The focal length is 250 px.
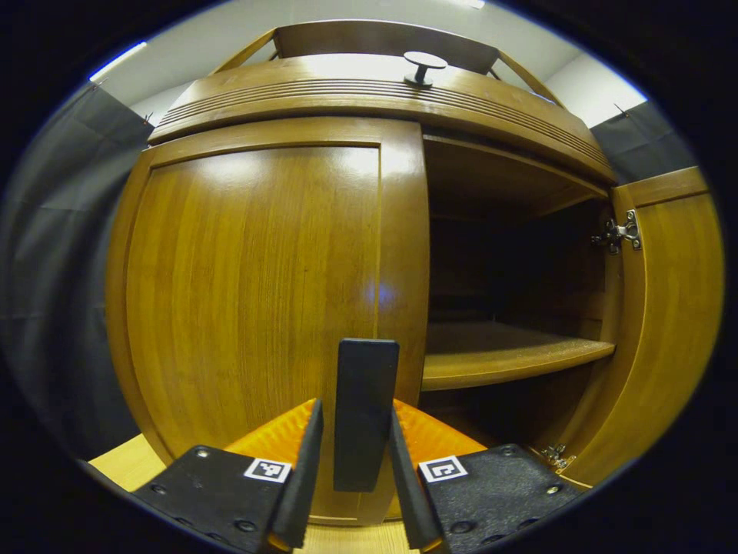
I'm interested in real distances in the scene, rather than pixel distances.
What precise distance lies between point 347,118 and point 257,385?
0.237 metres

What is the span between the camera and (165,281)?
139 millimetres

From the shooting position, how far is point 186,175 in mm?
144

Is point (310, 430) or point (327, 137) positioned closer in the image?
point (310, 430)

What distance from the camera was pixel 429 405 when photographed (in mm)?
544

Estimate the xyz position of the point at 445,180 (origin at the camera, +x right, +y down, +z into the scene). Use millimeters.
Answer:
(98, -138, 279)

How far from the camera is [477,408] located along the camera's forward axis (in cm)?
52.2

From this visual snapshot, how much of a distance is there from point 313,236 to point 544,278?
0.402 metres

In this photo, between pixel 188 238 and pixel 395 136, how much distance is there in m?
0.178

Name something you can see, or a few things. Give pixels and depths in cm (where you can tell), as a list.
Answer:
- black vertical handle [366,385]: 11.0 cm
- shelf [511,357]: 21.2 cm
- wooden shoe cabinet [357,92]
- round black knob [423,65]

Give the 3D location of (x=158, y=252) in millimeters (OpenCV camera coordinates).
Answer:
(-163, -22, 139)

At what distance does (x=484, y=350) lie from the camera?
0.249 metres

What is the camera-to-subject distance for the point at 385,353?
113 mm

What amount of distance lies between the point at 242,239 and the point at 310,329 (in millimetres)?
82

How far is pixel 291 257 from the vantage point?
149 mm

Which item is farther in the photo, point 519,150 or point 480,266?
point 480,266

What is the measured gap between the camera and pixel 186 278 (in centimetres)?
14.1

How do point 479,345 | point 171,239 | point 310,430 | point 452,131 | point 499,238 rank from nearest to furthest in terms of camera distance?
point 310,430, point 171,239, point 452,131, point 479,345, point 499,238
